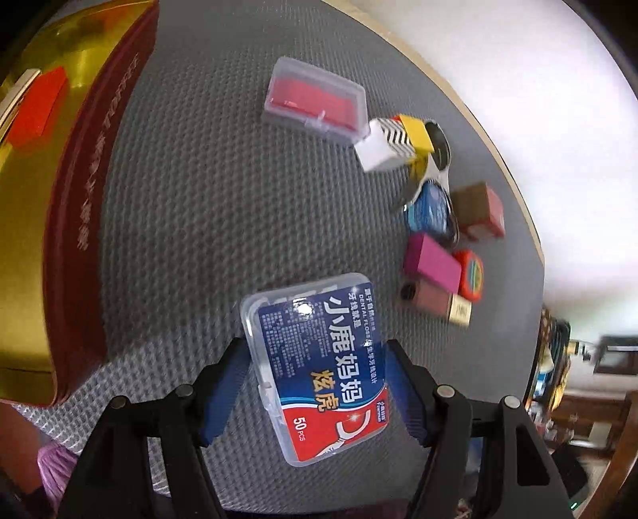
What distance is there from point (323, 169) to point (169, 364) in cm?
14.6

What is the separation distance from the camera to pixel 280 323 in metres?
0.10

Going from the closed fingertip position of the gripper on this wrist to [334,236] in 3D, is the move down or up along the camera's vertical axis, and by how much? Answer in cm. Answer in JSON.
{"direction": "up", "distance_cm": 5.8}

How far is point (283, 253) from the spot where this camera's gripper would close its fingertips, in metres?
0.05

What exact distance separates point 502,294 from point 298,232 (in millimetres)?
320

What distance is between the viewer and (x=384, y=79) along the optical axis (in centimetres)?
18.7

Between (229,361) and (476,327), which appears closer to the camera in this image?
(229,361)

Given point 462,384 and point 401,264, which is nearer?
point 401,264

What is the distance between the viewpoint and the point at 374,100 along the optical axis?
0.577 feet

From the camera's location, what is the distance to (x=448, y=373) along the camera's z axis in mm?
208

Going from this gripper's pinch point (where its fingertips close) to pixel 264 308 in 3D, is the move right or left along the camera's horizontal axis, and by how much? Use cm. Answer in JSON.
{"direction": "left", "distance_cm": 2.1}

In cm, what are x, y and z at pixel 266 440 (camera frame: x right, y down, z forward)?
(-3.0, 10.3, 12.5)

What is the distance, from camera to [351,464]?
154mm

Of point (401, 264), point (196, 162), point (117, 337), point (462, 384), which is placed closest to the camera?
point (117, 337)

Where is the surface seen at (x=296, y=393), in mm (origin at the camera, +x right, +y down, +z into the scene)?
(-8, 52, 99)

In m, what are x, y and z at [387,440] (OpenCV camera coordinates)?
(0.062, 0.143, 0.171)

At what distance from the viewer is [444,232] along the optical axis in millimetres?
182

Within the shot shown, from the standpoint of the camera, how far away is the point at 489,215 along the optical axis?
0.18 m

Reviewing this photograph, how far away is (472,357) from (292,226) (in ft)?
0.82

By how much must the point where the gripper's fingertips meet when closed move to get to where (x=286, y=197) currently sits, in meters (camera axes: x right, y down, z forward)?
(-0.016, -0.080, 0.006)

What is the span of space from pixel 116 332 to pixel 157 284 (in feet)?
0.12

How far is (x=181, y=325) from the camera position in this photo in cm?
10.9

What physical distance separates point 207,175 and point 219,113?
0.04 metres

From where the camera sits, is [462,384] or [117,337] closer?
[117,337]

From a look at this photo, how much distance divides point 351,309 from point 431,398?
5.5cm

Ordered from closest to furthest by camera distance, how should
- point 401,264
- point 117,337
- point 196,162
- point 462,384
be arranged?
point 117,337
point 196,162
point 401,264
point 462,384

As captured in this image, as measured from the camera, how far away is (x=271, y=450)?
0.13 meters
